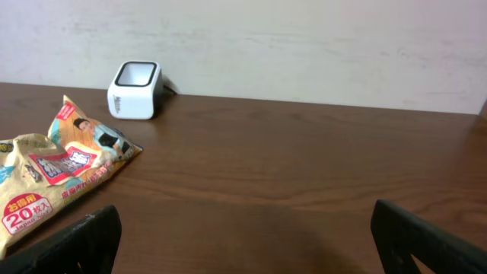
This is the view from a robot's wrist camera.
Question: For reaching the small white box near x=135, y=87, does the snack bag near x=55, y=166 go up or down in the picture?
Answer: up

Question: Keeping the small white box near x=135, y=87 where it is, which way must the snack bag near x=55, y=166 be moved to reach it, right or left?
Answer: right

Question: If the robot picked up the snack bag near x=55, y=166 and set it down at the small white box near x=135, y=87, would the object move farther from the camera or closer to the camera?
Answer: farther

